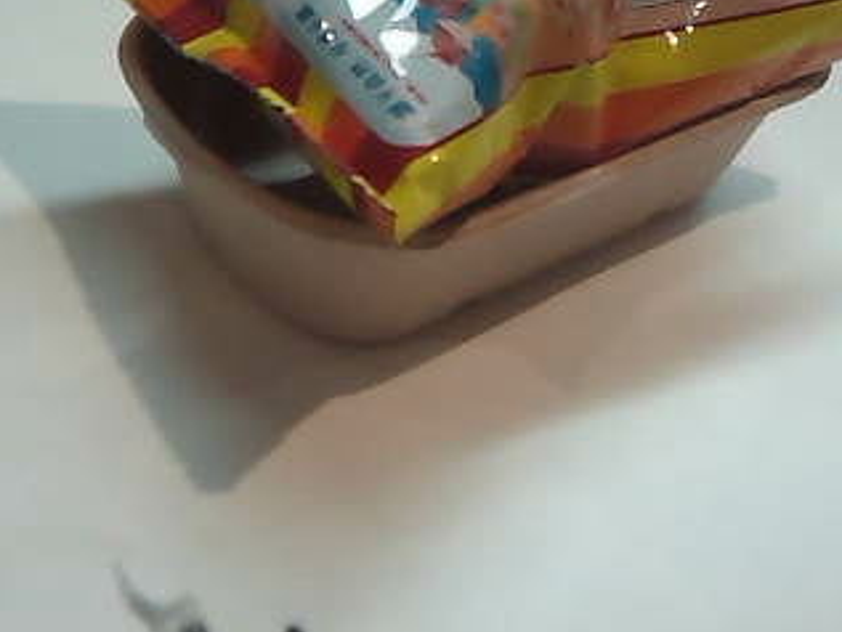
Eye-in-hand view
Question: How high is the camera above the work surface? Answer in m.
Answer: 0.205m

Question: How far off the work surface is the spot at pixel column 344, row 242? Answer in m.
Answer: 0.046m

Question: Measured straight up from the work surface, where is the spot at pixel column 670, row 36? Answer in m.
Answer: 0.076m

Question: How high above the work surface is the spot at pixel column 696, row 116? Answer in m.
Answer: 0.054m

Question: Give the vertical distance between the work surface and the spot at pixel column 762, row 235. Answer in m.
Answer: 0.000m

